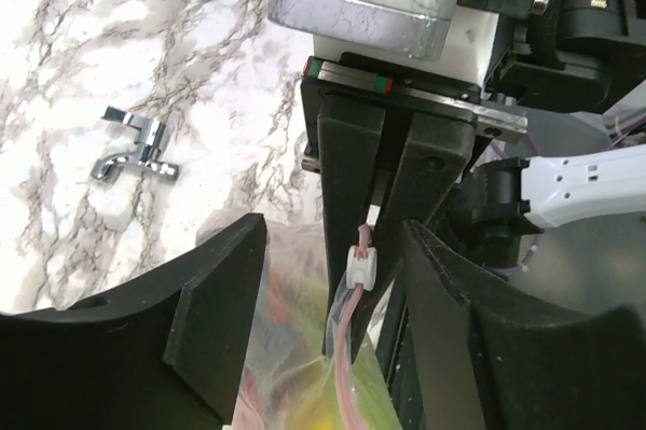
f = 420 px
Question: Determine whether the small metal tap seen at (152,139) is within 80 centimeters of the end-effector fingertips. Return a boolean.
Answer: True

